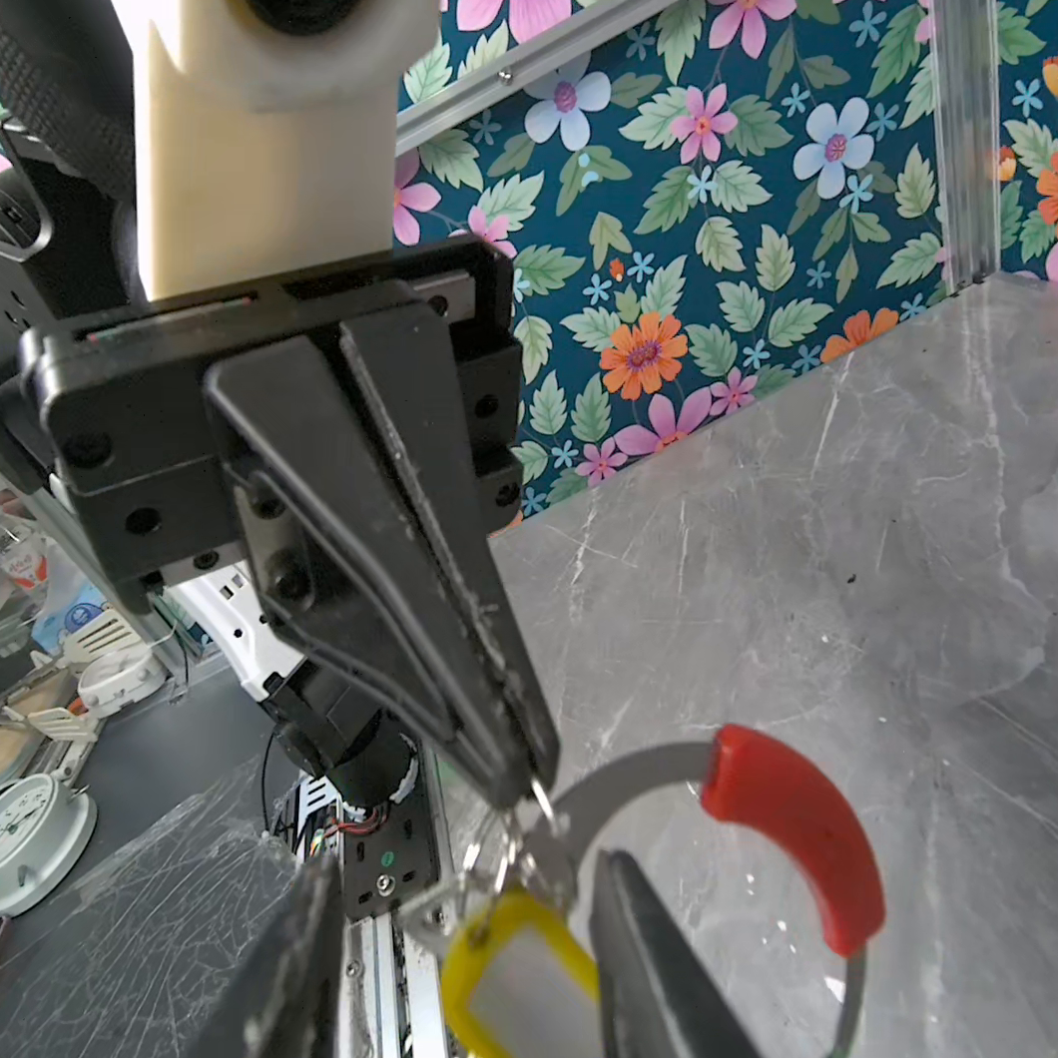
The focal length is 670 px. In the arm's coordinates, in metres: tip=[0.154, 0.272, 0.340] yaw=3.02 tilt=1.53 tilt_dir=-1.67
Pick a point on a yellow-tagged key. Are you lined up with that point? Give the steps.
Yellow-tagged key: pixel (521, 973)
Spot straight below the gripper: (477, 914)
Error right in the picture ≈ 0.004 m
Error up in the picture ≈ -0.005 m
Picture right, in the arm's axes = (cos(yaw), sin(yaw)) = (cos(3.02), sin(3.02)) = (-0.993, 0.121)
Picture up, in the arm's axes = (-sin(yaw), cos(yaw)) = (-0.121, -0.993)
Move = error right · picture right + error up · picture up = 0.004 · (-0.993, 0.121) + (-0.005) · (-0.121, -0.993) = (-0.003, 0.005) m
New position = tip + move = (0.154, 0.272) + (-0.003, 0.005) = (0.151, 0.277) m
Length of the move = √((-0.003)² + 0.005²) = 0.006 m
Lined up (within 0.02 m)? 0.006 < 0.02, so yes
